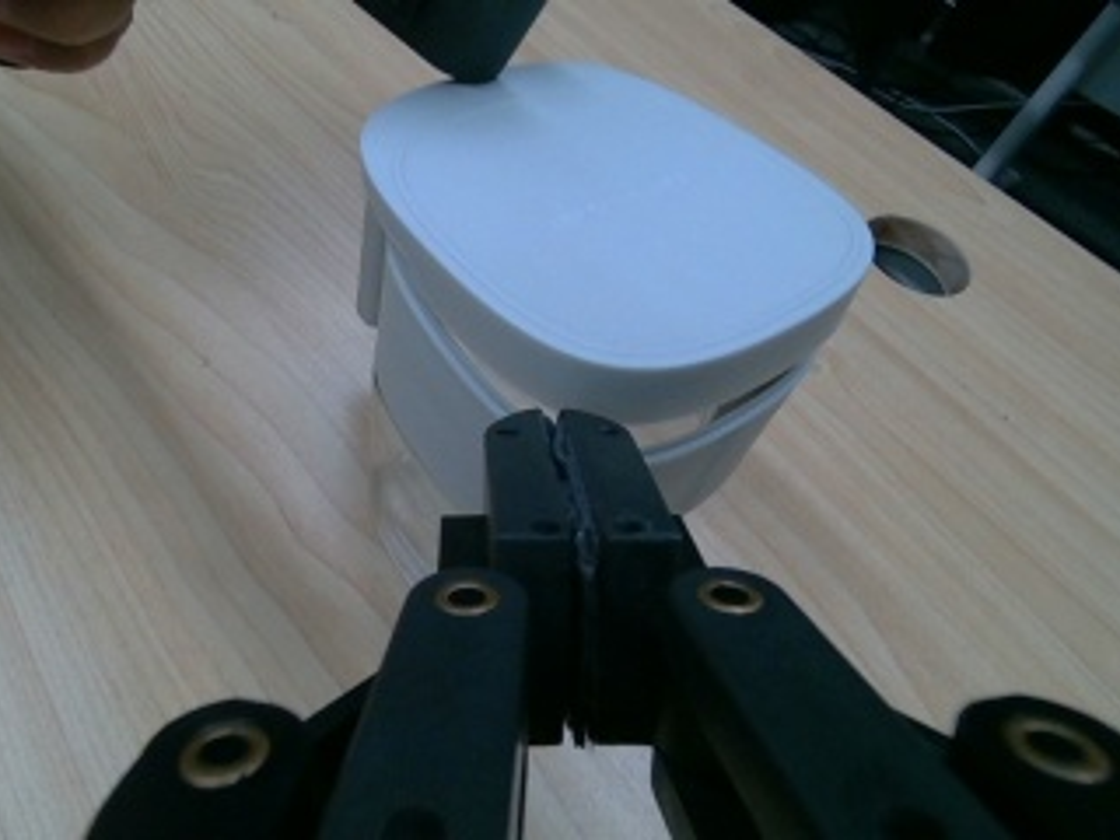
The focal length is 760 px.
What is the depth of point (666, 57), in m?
0.385
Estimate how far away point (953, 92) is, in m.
1.578
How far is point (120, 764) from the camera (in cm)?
17.4
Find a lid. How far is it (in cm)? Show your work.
Position in the image: (631, 257)
Endpoints: (375, 116), (807, 356)
Size in pixels = √((807 − 375)² + (356 − 116)²) = 494 px
True size ≈ 8.9 cm
Depth = focal length × true size ÷ size in pixels = 760 × 8.9 ÷ 494 = 13.7 cm
